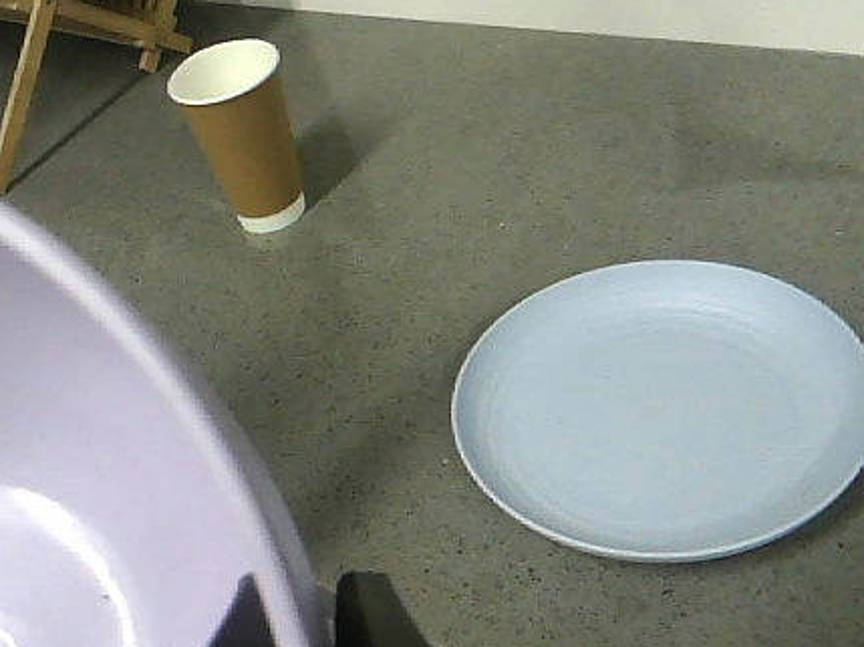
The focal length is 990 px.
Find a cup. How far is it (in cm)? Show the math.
Position in the image: (228, 91)
Endpoints: (218, 45), (253, 231)
Size in pixels = sqrt((253 - 218)^2 + (231 - 45)^2) = 189 px
True size ≈ 14.6 cm
Distance from the camera = focal length * true size / size in pixels = 990 * 14.6 / 189 = 76.5 cm
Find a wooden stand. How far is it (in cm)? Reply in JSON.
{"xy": [133, 15], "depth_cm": 109.7}
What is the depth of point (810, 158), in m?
0.703
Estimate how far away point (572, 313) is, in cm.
63.0
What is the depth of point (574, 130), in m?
0.805
